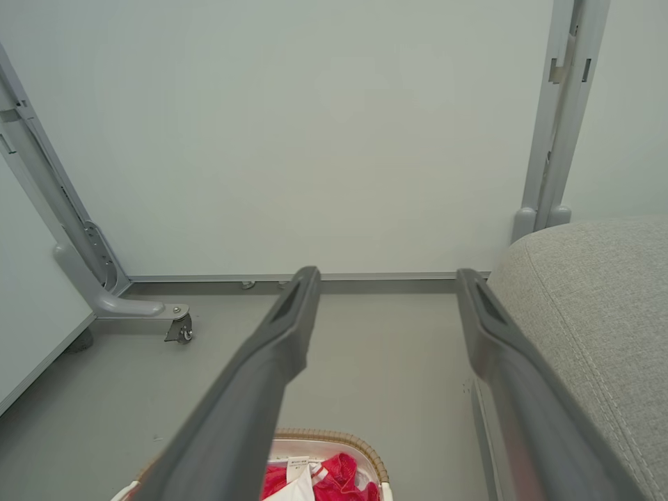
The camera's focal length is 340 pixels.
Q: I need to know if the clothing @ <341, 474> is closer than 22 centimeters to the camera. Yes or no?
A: No
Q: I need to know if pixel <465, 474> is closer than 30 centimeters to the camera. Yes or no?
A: No
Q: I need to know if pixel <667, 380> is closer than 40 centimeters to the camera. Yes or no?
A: Yes
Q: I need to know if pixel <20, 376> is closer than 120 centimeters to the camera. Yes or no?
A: Yes
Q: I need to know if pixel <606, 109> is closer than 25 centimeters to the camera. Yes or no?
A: No
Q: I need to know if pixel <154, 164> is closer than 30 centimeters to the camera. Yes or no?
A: No
